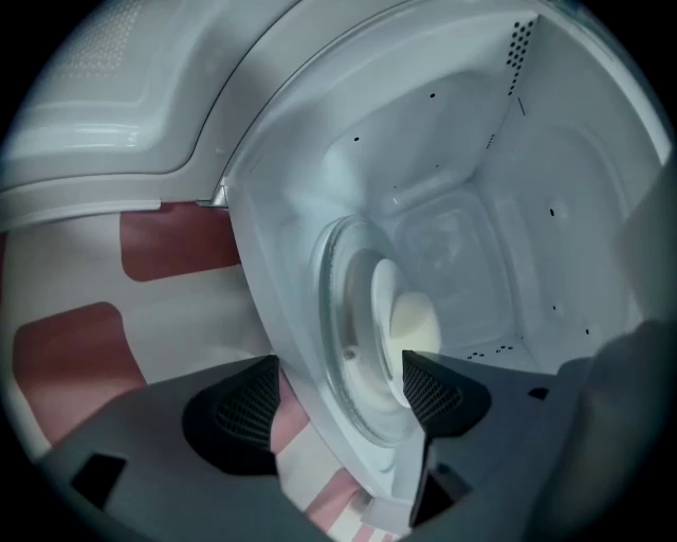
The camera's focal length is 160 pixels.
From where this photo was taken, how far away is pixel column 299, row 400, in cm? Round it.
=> 9 cm
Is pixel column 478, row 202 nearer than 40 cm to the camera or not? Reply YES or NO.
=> YES
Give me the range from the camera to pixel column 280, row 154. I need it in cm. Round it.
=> 7 cm
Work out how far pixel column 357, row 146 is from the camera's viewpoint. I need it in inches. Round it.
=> 4 in
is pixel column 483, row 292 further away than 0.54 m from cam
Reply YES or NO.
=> NO
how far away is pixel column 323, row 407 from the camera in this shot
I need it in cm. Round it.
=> 8 cm
